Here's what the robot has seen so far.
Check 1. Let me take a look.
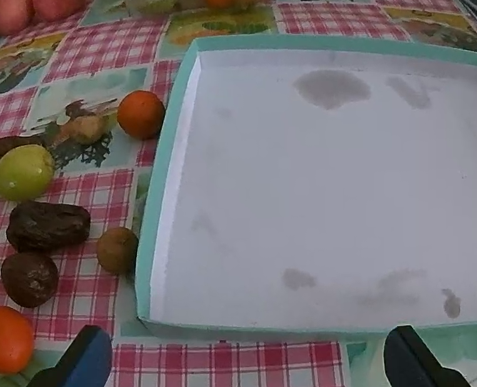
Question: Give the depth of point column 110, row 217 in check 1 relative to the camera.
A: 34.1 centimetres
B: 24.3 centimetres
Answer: B

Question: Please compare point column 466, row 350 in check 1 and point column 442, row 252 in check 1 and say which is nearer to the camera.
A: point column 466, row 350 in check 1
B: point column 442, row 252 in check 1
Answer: A

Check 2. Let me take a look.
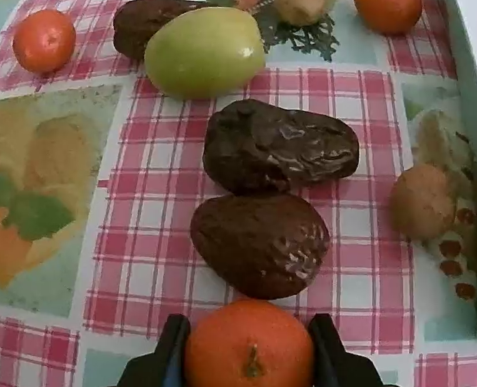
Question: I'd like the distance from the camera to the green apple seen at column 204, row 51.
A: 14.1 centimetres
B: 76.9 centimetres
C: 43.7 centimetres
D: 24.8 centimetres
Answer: A

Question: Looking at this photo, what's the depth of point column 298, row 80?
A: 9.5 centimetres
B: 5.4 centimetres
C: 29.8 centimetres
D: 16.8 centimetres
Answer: D

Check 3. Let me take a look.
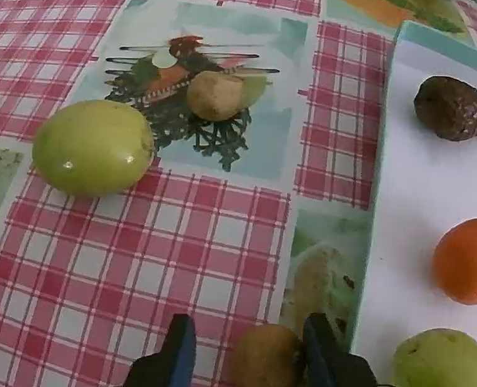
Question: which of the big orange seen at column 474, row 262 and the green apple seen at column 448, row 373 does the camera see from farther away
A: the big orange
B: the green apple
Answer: A

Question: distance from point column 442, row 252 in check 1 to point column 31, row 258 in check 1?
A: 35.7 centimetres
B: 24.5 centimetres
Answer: B

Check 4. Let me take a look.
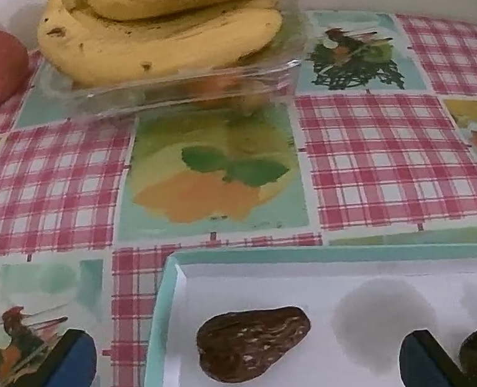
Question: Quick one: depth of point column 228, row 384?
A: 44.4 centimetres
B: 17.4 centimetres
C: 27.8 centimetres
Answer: B

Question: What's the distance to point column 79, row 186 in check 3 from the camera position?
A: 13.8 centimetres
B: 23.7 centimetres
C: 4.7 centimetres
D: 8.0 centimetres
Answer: A

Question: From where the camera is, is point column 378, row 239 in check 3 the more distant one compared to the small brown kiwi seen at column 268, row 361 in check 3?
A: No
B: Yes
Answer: B

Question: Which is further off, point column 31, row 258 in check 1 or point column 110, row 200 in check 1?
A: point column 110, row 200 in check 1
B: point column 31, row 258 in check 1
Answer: A

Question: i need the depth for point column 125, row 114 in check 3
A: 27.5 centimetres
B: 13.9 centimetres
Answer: B

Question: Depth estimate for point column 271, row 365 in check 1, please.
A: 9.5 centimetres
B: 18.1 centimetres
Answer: B

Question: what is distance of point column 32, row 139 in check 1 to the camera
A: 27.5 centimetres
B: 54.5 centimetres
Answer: A

